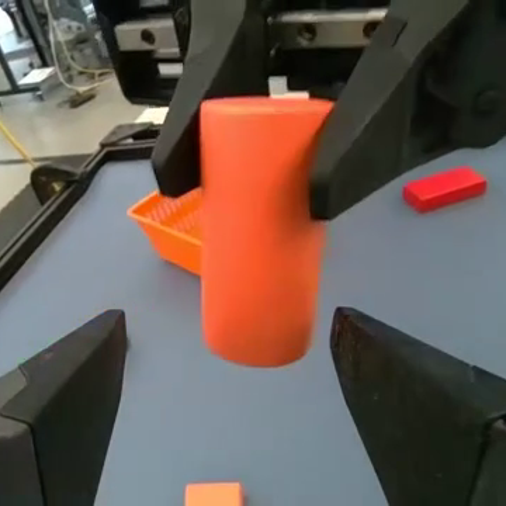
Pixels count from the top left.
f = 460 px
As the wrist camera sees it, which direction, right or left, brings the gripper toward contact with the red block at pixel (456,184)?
right

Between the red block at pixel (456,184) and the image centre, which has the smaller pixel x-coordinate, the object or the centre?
the centre

